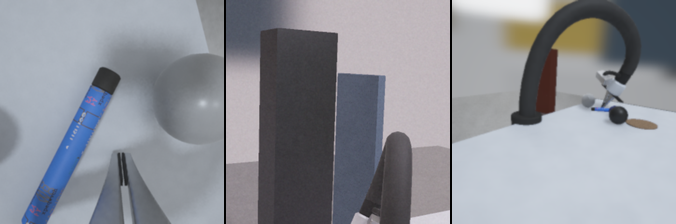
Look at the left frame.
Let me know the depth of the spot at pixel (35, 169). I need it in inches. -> It's 5 in away.
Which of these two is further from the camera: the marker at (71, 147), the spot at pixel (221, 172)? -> I think the spot at pixel (221, 172).
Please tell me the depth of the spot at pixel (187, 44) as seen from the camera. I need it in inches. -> Maybe 6 in.
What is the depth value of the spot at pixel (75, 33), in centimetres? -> Maybe 11 cm.
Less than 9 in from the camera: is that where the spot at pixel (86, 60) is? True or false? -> true
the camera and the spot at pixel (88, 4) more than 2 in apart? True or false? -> true
